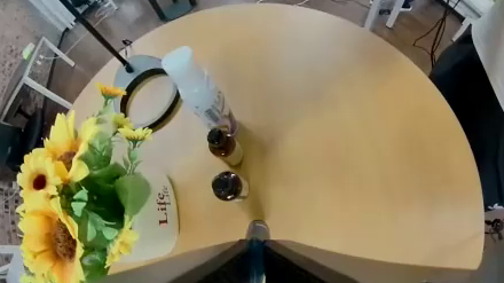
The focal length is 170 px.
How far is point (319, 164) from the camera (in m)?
0.222
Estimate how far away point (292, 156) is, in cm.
22.9
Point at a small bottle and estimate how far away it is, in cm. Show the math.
Location: (229, 187)
Edges: (230, 172), (230, 201)
Span in the image = 201 - 172 = 29 px
True span ≈ 2.7 cm
Distance = focal length * true span / span in the image = 170 * 2.7 / 29 = 15.8 cm
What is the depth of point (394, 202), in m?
0.191
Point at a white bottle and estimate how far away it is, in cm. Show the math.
Location: (198, 92)
Edges: (186, 103), (213, 84)
Span in the image = sqrt((213 - 186)^2 + (103 - 84)^2) = 33 px
True span ≈ 3.1 cm
Distance = focal length * true span / span in the image = 170 * 3.1 / 33 = 16.0 cm
